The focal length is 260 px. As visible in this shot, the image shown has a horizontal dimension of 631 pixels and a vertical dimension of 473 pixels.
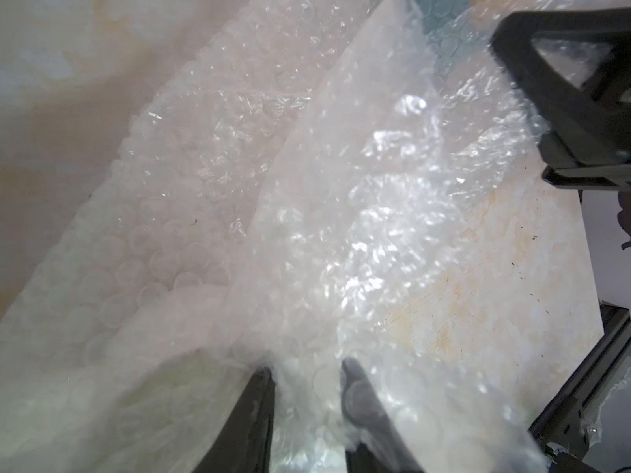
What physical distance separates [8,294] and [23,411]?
0.178 ft

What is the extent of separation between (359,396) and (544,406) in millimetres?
408

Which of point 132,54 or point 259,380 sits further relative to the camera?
point 132,54

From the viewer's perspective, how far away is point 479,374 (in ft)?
0.944

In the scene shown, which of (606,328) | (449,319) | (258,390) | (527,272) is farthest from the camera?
(606,328)

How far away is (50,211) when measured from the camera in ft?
0.417

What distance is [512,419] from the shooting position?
1.026 feet

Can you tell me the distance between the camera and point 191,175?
15.2 centimetres

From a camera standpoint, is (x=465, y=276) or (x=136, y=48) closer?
(x=136, y=48)

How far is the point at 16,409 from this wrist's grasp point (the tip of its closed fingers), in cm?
14.6

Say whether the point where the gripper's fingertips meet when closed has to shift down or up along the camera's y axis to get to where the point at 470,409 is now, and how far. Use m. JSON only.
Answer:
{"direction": "down", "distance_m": 0.119}

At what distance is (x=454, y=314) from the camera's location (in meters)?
0.272

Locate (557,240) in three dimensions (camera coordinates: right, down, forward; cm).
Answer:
(32.0, 0.5, 36.6)

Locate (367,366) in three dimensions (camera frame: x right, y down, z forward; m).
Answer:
(0.042, 0.098, 0.219)

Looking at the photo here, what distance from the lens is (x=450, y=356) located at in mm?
270

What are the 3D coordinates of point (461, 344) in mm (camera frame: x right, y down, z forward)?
(146, 102, 276)

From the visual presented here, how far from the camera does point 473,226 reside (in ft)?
0.943

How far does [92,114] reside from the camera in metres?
0.135

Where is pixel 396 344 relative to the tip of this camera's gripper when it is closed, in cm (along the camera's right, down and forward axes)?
(7.4, 4.0, 14.1)

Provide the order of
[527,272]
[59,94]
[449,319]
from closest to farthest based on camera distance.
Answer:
1. [59,94]
2. [449,319]
3. [527,272]

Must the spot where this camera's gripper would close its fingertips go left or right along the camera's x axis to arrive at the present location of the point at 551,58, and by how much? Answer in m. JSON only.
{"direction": "right", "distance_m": 0.114}

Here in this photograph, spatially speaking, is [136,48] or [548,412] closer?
[136,48]

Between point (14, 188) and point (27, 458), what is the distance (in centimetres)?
12.3

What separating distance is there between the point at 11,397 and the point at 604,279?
0.707 m

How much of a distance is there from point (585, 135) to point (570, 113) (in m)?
0.011

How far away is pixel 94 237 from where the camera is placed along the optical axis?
0.441ft

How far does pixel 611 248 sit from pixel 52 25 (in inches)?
27.41
